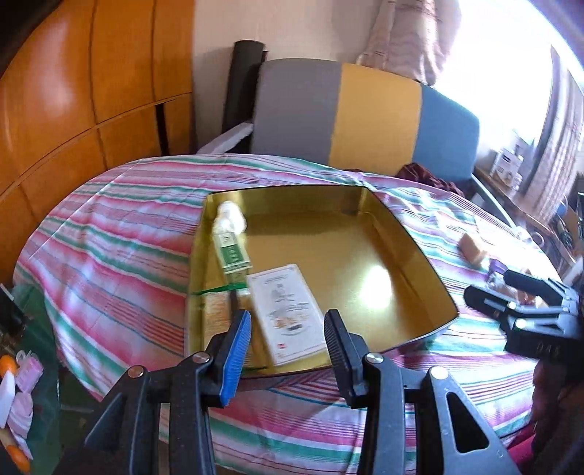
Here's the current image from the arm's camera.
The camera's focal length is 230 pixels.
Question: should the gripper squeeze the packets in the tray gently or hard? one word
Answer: Gently

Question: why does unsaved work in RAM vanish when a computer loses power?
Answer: RAM is volatile, so it needs power to hold its data.

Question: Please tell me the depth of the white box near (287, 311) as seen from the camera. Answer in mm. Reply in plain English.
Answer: 190 mm, roughly.

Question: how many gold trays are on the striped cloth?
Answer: just one

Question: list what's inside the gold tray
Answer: white box, green and white packets

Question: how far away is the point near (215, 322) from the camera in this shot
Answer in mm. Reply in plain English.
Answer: Somewhere near 207 mm.

